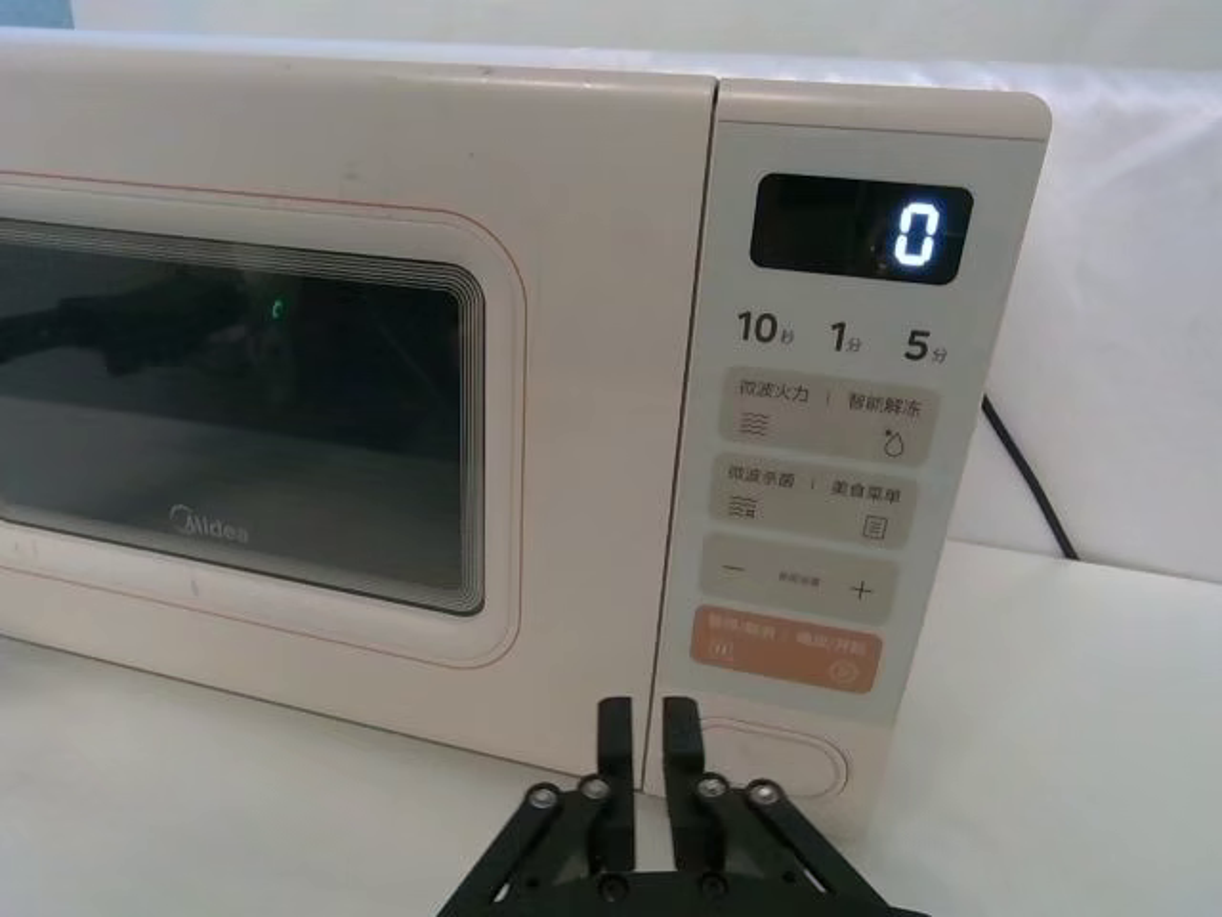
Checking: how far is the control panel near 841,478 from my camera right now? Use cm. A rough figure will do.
Estimated at 22 cm.
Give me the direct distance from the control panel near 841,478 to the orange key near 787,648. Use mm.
61 mm
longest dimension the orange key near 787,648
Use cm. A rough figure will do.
My estimate is 6 cm.
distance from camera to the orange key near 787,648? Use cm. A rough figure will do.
Depth: 24 cm.
